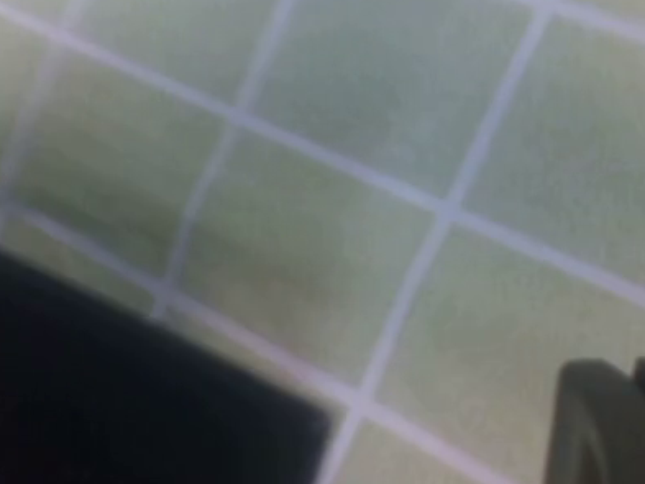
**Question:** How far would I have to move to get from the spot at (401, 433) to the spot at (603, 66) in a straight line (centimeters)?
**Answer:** 7.9 centimeters.

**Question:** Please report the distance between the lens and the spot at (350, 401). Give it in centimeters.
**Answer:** 20.4 centimeters.

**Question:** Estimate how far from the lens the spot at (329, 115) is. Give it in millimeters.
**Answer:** 210 millimeters.

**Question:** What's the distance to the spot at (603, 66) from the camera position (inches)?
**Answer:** 7.4 inches.

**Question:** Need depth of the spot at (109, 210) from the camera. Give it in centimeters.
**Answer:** 23.2 centimeters.

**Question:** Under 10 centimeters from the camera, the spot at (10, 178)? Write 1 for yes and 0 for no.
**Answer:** 0

